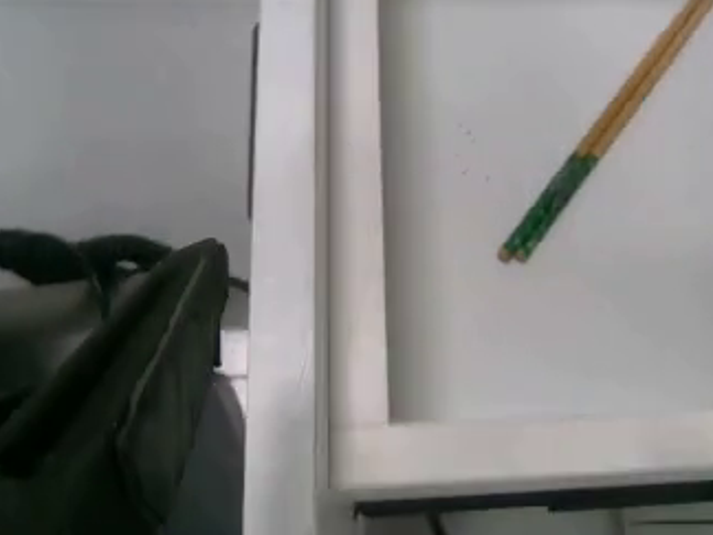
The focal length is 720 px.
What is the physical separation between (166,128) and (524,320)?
24.14 inches

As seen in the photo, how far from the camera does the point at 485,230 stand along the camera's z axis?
0.397 m

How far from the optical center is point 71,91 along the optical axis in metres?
0.901

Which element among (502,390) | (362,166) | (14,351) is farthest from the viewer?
(14,351)

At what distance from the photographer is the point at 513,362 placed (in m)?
0.366

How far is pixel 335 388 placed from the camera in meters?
0.227

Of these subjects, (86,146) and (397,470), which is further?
(86,146)

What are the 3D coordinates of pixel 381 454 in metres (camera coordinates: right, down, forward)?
(0.008, 0.057, 0.220)

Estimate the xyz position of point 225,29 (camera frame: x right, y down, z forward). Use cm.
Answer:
(-15.6, -29.0, 91.2)

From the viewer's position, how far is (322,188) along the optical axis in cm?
23.7

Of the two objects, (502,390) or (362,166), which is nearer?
(362,166)

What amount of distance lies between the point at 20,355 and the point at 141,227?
31.6 centimetres

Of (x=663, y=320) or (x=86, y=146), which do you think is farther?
(x=86, y=146)

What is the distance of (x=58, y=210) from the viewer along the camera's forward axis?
2.793 feet

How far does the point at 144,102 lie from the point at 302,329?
0.753 m

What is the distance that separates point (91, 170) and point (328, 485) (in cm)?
73.4

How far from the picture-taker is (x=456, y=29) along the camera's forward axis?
0.444 m

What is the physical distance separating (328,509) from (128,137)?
745 millimetres

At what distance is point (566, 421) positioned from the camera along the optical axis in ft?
0.733

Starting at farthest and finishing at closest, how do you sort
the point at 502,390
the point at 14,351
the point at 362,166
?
1. the point at 14,351
2. the point at 502,390
3. the point at 362,166

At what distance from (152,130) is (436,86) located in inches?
20.79

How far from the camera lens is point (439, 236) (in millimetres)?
396

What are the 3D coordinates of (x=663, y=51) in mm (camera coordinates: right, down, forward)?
(189, -133, 425)
